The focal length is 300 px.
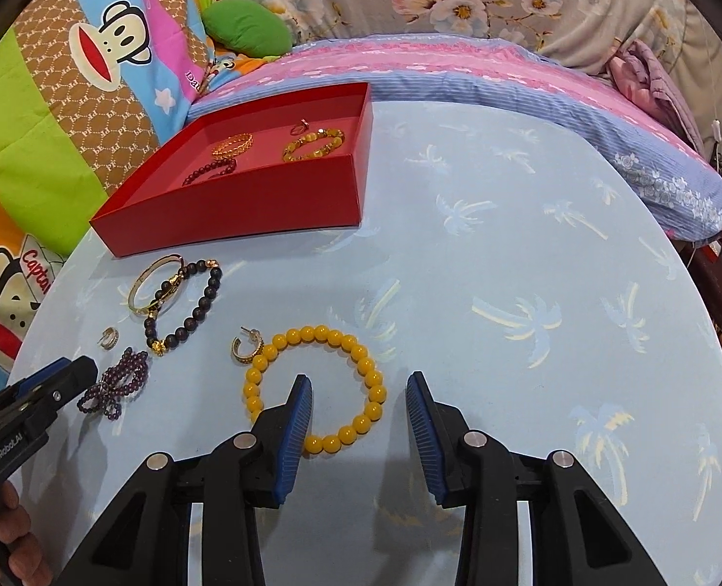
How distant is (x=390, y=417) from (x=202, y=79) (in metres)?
0.761

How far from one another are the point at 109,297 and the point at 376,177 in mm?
246

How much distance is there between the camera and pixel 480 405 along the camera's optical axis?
11.6 centimetres

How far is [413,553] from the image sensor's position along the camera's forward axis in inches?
3.19

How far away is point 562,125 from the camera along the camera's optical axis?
0.353 m

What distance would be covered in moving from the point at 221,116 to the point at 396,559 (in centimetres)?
47.5

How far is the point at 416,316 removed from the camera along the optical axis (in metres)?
0.148

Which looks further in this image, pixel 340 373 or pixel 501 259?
pixel 501 259

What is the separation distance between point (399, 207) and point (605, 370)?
0.545 ft

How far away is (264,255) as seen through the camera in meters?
0.189

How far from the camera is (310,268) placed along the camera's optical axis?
0.177 meters

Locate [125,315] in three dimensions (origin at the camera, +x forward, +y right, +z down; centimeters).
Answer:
(17.4, -17.5, 1.4)

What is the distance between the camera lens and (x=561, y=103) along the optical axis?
0.341 metres

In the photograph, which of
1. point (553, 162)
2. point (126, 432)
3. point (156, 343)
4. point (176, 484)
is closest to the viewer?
point (176, 484)

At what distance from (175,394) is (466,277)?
0.172 m

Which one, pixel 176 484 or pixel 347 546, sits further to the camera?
pixel 347 546

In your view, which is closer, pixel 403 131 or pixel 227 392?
pixel 227 392

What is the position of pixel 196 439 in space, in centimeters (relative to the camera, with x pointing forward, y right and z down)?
(11.8, -8.0, 7.0)

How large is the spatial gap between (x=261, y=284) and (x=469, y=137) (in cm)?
25.8

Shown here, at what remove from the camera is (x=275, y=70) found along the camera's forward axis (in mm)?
564

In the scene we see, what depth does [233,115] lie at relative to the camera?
0.334 meters

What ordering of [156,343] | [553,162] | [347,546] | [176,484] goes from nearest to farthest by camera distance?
1. [176,484]
2. [347,546]
3. [156,343]
4. [553,162]

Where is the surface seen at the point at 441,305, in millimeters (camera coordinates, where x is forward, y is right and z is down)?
(151, 41, 6)
